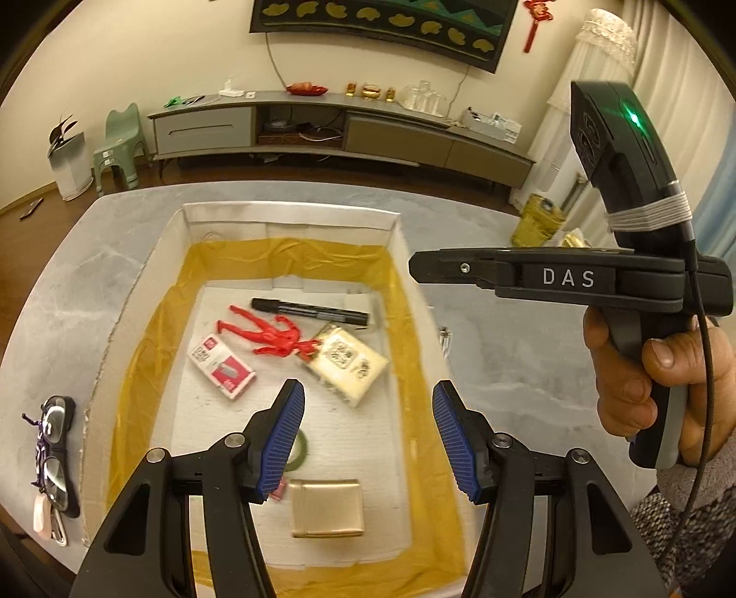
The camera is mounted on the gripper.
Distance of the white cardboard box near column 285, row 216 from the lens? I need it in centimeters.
Depth: 24.9 centimeters.
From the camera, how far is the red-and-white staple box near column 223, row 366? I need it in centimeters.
Roughly 24.5 centimeters.
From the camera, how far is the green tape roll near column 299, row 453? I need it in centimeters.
Approximately 22.6 centimeters.
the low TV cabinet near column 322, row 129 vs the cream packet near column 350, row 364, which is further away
That's the low TV cabinet.
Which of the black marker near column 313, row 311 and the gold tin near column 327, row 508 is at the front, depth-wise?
The gold tin, I think.
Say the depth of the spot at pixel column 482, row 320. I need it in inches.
It's about 14.5 inches away.
